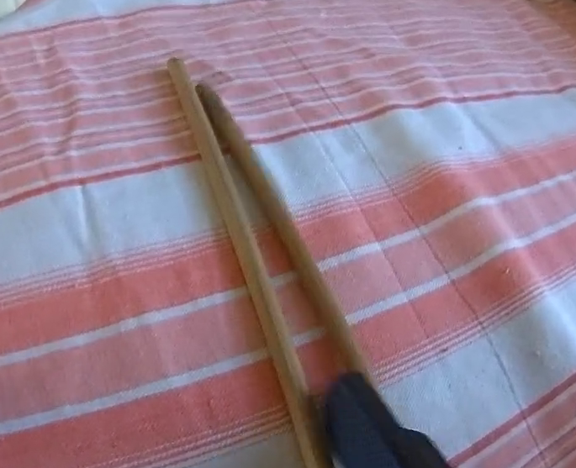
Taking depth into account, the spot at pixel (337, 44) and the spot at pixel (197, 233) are 11.0 cm apart.
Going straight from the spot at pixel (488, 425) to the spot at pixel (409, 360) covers 3.0 cm.
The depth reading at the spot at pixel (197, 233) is 13.7 cm.
